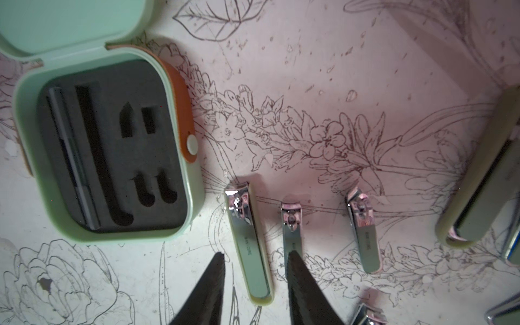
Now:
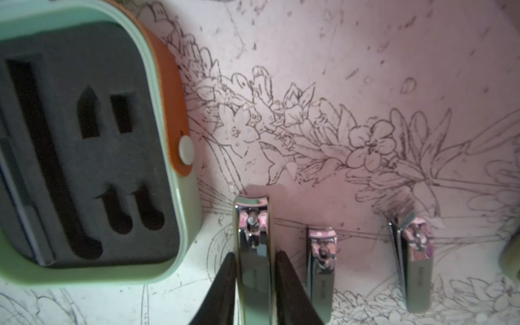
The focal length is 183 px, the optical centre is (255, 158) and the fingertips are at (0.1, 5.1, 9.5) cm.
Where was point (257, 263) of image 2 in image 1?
[247, 232]
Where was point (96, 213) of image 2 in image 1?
[129, 191]
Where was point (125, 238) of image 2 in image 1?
[149, 209]
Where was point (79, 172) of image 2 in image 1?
[117, 162]
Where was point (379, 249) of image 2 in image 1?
[339, 221]
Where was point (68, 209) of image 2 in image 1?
[109, 189]
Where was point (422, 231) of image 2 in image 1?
[363, 203]
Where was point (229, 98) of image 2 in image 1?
[222, 108]
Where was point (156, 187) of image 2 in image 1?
[171, 172]
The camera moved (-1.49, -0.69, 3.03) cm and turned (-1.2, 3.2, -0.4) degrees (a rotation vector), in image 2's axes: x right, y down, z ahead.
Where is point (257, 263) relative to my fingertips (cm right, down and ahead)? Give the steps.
In image 1: (247, 232)
Lens distortion: small
Without the rotation = (247, 232) rotated by (1.2, -3.2, 0.4) degrees = (236, 228)
Shift in y = 228 - 263 = -35 px
Pixels from centre = 228 - 158 = 70 px
Depth = (focal length × move down - pixels from centre × move ahead) / shift = (183 × (-0.69) - 70 × 3.03) / (-35) = (-126.27 - 212.1) / (-35) = -338.37 / (-35) = 9.7 cm
Right of the camera ≈ 0.1 cm
Down from the camera ≈ 5.2 cm
From the fingertips = (right, down, depth) - fingertips = (0.1, 5.2, 9.7) - (0.1, 5.1, 9.5) = (0.0, 0.1, 0.2) cm
Would closing now pinch that exact spot? yes
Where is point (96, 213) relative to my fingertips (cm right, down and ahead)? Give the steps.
In image 1: (129, 191)
Lens distortion: small
Without the rotation = (129, 191) rotated by (1.2, -3.2, 0.4) degrees = (114, 187)
Shift in y = 187 - 213 = -26 px
Pixels from centre = 187 - 158 = 29 px
Depth = (focal length × move down - pixels from centre × move ahead) / shift = (183 × (-0.69) - 29 × 3.03) / (-26) = (-126.27 - 87.87) / (-26) = -214.14 / (-26) = 8.2 cm
Right of the camera ≈ -7.2 cm
Down from the camera ≈ 2.3 cm
From the fingertips = (right, down, depth) - fingertips = (-7.2, 2.3, 8.2) - (0.1, 5.1, 9.5) = (-7.3, -2.8, -1.3) cm
Would closing now pinch that exact spot? no
